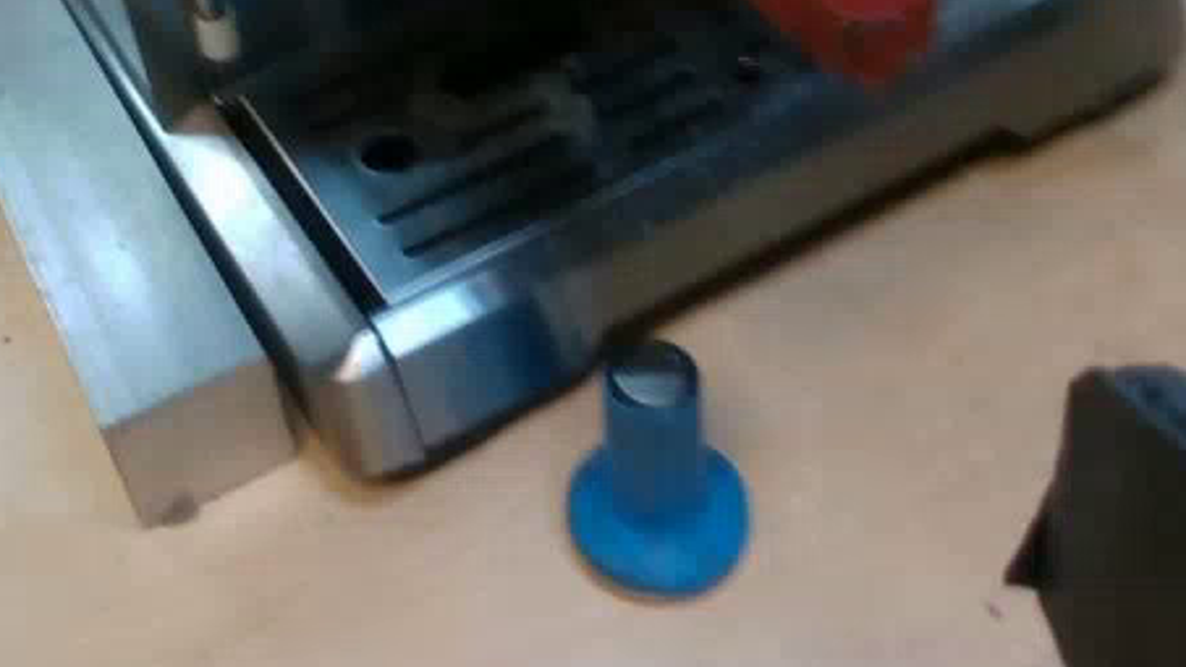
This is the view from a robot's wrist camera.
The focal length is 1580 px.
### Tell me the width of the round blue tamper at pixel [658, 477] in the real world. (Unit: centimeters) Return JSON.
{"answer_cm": 4.4}

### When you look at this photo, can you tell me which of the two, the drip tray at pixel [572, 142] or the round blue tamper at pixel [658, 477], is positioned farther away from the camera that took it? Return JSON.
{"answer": "drip tray"}

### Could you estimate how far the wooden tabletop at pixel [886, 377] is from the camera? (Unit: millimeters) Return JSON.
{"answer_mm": 479}

